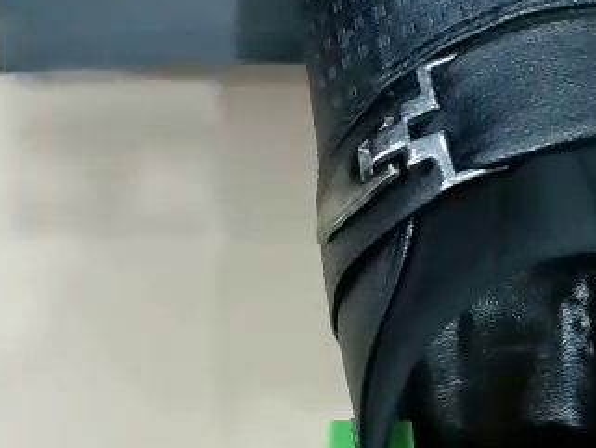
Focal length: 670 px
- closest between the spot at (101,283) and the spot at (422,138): the spot at (422,138)
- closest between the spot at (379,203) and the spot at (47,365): the spot at (379,203)
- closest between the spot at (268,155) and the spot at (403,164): the spot at (403,164)
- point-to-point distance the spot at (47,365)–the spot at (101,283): 5 cm
